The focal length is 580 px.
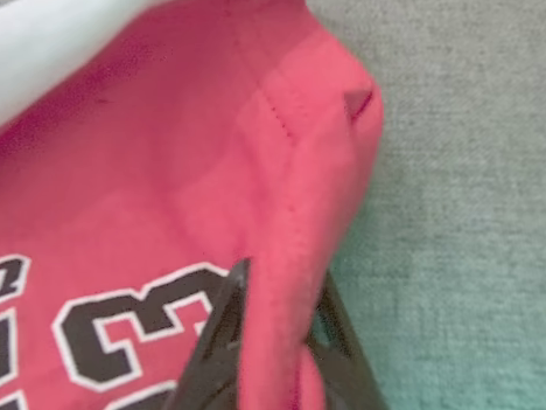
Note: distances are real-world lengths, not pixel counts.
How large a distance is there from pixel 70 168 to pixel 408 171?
0.211 ft

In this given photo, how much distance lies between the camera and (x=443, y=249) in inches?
4.10

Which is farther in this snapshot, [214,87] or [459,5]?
[459,5]

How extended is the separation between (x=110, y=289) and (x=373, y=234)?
48mm

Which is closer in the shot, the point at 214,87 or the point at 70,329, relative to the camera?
the point at 70,329

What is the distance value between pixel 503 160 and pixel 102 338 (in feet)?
0.265

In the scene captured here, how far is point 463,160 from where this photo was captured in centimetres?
11.3

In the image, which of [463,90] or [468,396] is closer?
[468,396]

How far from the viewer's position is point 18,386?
83 mm

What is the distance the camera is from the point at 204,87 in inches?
4.60

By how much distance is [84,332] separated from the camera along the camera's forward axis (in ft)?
0.287

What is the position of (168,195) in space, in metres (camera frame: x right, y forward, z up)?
(-0.019, 0.105, 0.002)

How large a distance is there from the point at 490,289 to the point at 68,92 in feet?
0.285

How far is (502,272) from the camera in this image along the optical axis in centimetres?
10.2

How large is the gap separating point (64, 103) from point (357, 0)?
72 mm

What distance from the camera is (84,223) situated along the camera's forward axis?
0.334 ft

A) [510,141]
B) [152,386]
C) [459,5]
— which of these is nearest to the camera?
[152,386]

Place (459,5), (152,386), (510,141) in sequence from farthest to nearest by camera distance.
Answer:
(459,5)
(510,141)
(152,386)

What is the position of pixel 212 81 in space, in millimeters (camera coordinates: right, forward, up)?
(-12, 117, 25)

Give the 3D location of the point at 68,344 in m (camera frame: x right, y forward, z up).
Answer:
(-0.031, 0.087, -0.021)

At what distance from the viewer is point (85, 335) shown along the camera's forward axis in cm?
8.7

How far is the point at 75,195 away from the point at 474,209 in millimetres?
74

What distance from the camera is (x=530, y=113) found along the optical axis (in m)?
0.118
